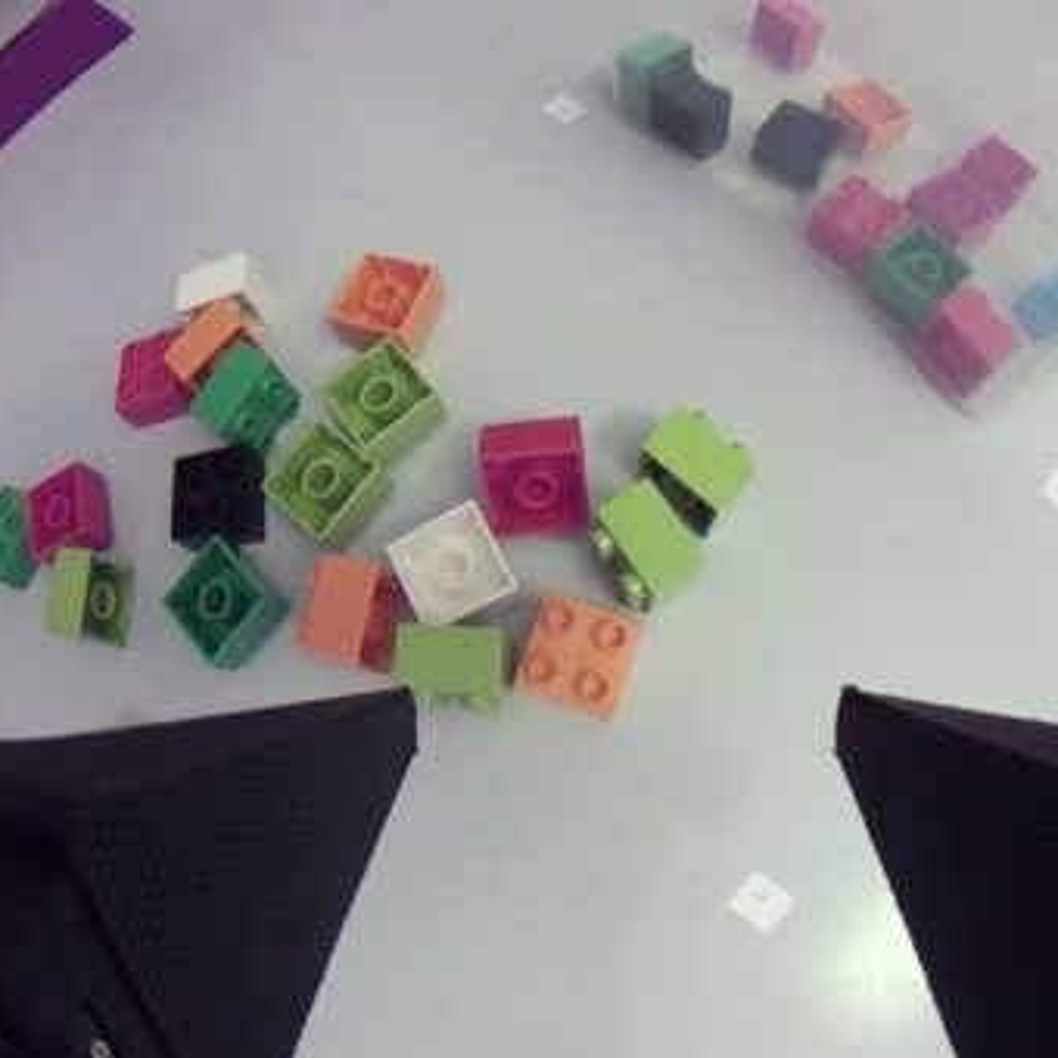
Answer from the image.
[request] In top-left-origin pixel coordinates, would checking whether the y of the orange brick at (577, 664) exceeds the y of the magenta brick at (860, 216) return true?
[reply] yes
[request] Splitting the image down the middle, would the right piece hold more or less of the magenta brick at (860, 216) than the left piece?
[reply] more
[request] If the orange brick at (577, 664)'s image x-coordinate (increasing rightward) were mistakenly reported using the magenta brick at (860, 216)'s, would the value be too small or too large?
[reply] too large
[request] If a waterline drawn on the image rose steadily from its bottom edge, which of the magenta brick at (860, 216) or the orange brick at (577, 664) would it reach first?
[reply] the orange brick
